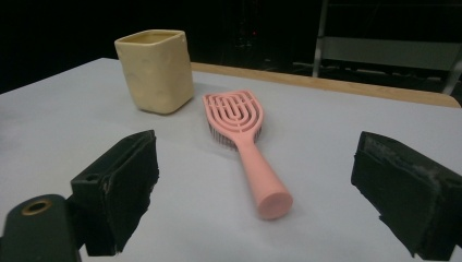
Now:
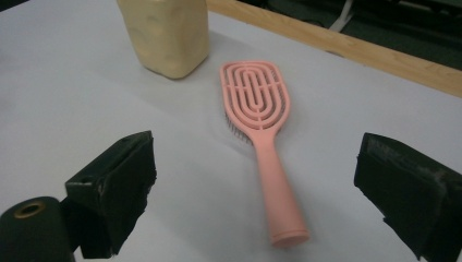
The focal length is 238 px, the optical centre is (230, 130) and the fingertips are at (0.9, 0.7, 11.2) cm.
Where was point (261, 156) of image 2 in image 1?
[243, 150]
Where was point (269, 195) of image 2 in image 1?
[252, 173]
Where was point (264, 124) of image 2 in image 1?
[243, 128]
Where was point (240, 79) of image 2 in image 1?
[220, 101]
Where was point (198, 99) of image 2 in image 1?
[186, 126]
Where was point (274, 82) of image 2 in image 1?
[248, 100]
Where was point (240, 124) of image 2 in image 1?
[222, 130]
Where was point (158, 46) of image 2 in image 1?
[150, 84]
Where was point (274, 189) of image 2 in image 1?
[256, 168]
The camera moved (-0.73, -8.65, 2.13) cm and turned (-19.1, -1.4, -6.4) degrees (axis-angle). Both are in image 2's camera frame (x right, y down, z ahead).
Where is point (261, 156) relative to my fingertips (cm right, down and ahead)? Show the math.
In image 1: (243, 150)
Lens distortion: small
With the camera's turn undone = (243, 150) rotated by (19.1, 1.4, 6.4) degrees = (251, 71)
Disparity in y = 71 − 156 = -85 px
Pixels from centre = 71 − 130 = -59 px
Depth = (focal length × move down − pixels from centre × move ahead) / disparity = (238 × (-8.65) − (-59) × 2.13) / (-85) = (-2058.7 − (-125.67)) / (-85) = -1933.03 / (-85) = 22.7 cm
Right of the camera = (x − centre x) × depth / focal length = (261 − 230) × 22.7 / 238 = 3.0 cm
Down from the camera = (y − centre y) × depth / focal length = (156 − 130) × 22.7 / 238 = 2.5 cm
Offset = (right, down, depth) − fingertips = (3.0, 2.5, 22.7) − (0.9, 0.7, 11.2) = (2.1, 1.8, 11.5) cm
Between the fingers? no
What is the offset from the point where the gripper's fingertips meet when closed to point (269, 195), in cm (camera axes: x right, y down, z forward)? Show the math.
In image 1: (252, 173)
Lens distortion: small
With the camera's turn undone = (252, 173) rotated by (19.1, 1.4, 6.4) degrees = (257, 96)
Disparity in y = 96 − 195 = -99 px
Pixels from centre = 96 − 130 = -34 px
Depth = (focal length × move down − pixels from centre × move ahead) / disparity = (238 × (-8.65) − (-34) × 2.13) / (-99) = (-2058.7 − (-72.42)) / (-99) = -1986.28 / (-99) = 20.1 cm
Right of the camera = (x − centre x) × depth / focal length = (269 − 230) × 20.1 / 238 = 3.3 cm
Down from the camera = (y − centre y) × depth / focal length = (195 − 130) × 20.1 / 238 = 5.5 cm
Offset = (right, down, depth) − fingertips = (3.3, 5.5, 20.1) − (0.9, 0.7, 11.2) = (2.4, 4.8, 8.9) cm
Between the fingers? no
